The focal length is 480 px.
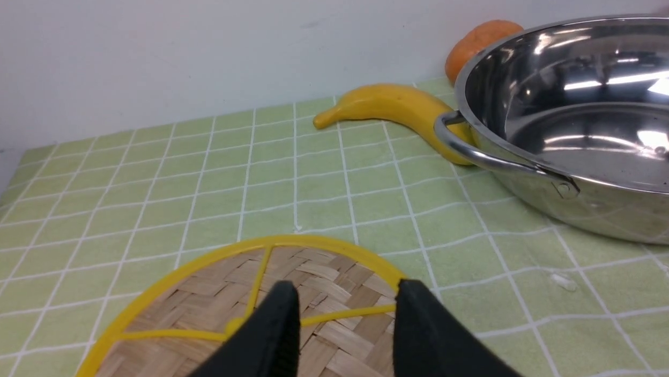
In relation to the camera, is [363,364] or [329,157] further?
[329,157]

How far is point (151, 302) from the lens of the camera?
33.2 centimetres

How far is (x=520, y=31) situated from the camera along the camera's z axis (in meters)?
0.432

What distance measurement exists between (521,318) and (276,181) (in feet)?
0.781

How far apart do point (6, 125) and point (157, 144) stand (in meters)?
0.167

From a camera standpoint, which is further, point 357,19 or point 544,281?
point 357,19

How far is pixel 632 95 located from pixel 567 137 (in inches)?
2.78

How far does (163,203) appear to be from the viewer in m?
0.431

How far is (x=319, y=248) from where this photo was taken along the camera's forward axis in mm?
354

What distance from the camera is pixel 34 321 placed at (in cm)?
33.6

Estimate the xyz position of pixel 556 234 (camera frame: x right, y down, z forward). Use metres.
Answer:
(0.157, 0.033, 0.343)

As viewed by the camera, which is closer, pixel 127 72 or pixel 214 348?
pixel 214 348

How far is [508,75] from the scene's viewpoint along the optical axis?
0.435 meters

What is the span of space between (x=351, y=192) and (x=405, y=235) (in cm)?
7.1

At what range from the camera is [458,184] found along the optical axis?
401 mm

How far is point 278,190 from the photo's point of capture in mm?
427

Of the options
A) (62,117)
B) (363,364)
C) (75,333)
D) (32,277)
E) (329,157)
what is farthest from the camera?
(62,117)

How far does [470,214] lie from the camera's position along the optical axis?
371mm

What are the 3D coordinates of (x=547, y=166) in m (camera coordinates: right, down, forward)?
(0.127, -0.013, 0.288)

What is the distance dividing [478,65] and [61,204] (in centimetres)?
39.0

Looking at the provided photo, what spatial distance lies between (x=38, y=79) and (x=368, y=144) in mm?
345

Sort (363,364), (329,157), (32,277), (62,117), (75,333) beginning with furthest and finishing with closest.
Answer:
(62,117) > (329,157) > (32,277) > (75,333) > (363,364)

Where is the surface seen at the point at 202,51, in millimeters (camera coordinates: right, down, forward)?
(-136, -141, 504)
